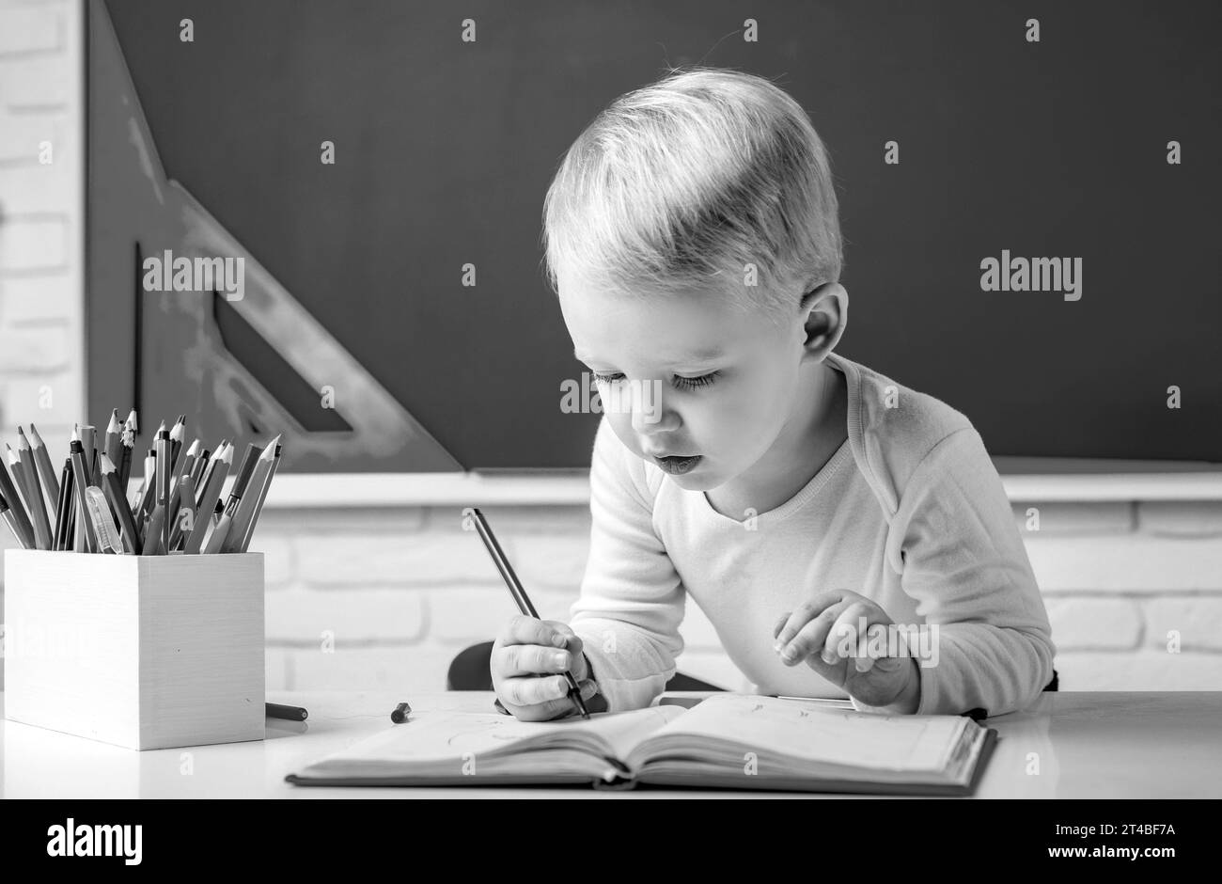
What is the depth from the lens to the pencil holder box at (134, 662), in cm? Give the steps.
Edges: (4, 649), (266, 649)
True size across the line of sight ≈ 13.0 cm
Size in the image = 266 - 4 = 262 px
Focal length ≈ 1190 px
Distance = focal length * true size / size in the image = 1190 * 13.0 / 262 = 59.0 cm
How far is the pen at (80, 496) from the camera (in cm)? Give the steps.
Edges: (77, 426), (90, 552)
True size across the line of sight ≈ 6.5 cm
Size in the image = sqrt((90 - 77)^2 + (552 - 426)^2) = 127 px
Distance = focal length * true size / size in the image = 1190 * 6.5 / 127 = 60.9 cm
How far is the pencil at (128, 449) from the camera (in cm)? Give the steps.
Edges: (132, 410), (121, 484)
True size across the line of sight ≈ 4.2 cm
Size in the image = sqrt((132 - 121)^2 + (484 - 410)^2) = 75 px
Distance = focal length * true size / size in the image = 1190 * 4.2 / 75 = 66.6 cm
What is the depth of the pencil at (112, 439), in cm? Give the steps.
Edges: (116, 408), (116, 470)
True size across the line of sight ≈ 3.5 cm
Size in the image = 470 - 408 = 62 px
Distance = focal length * true size / size in the image = 1190 * 3.5 / 62 = 67.2 cm
